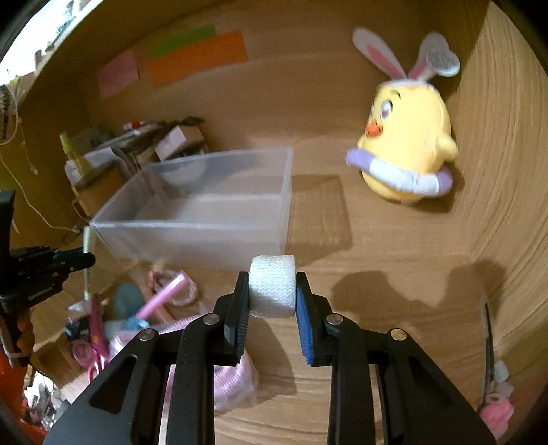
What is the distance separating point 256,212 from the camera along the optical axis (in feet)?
0.987

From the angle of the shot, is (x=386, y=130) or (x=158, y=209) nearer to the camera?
(x=386, y=130)

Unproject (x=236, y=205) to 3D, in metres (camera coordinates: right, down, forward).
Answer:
(-0.051, -0.034, 0.319)

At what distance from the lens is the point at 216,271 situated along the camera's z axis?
0.230 metres

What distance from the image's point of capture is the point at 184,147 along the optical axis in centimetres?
35.1

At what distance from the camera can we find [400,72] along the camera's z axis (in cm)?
20.2

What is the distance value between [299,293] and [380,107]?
0.259 meters

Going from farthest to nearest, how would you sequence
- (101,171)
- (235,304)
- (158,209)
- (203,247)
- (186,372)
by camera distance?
(158,209) → (101,171) → (203,247) → (235,304) → (186,372)

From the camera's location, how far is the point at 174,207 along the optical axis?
0.341m

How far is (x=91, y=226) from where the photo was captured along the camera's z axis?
21.0 centimetres

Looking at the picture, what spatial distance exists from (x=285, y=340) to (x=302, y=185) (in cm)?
24.6

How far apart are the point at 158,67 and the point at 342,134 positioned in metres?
0.392

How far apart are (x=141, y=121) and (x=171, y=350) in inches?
18.70

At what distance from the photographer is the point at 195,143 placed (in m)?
0.367

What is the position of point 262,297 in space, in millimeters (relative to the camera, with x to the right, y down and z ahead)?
(-4, 36, 106)

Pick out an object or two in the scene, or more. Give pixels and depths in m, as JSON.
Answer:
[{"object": "white gauze roll", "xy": [272, 286], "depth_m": 0.108}, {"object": "bin", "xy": [206, 212], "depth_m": 0.317}, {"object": "yellow plush chick", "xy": [408, 154], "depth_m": 0.196}]

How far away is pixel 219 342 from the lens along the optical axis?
6.8 cm

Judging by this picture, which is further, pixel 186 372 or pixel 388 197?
pixel 388 197
